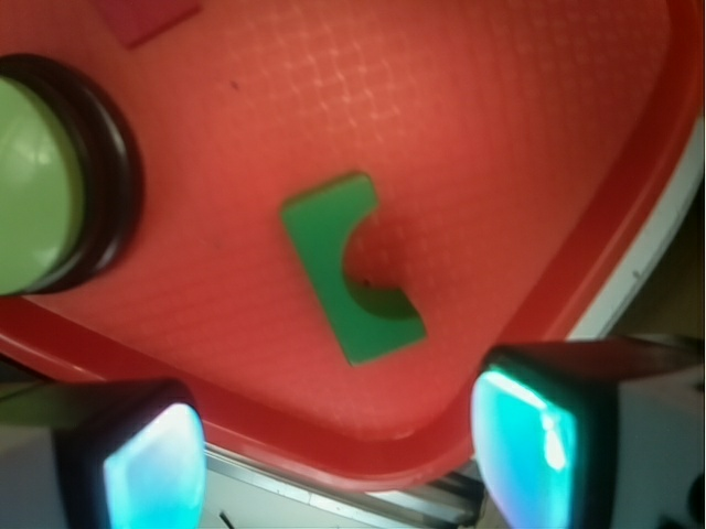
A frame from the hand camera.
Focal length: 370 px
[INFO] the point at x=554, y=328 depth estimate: 151 millimeters.
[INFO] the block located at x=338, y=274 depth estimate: 116 millimeters.
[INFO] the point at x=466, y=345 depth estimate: 166 millimeters.
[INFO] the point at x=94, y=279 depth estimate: 141 millimeters.
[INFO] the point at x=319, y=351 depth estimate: 159 millimeters.
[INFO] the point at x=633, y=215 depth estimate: 139 millimeters.
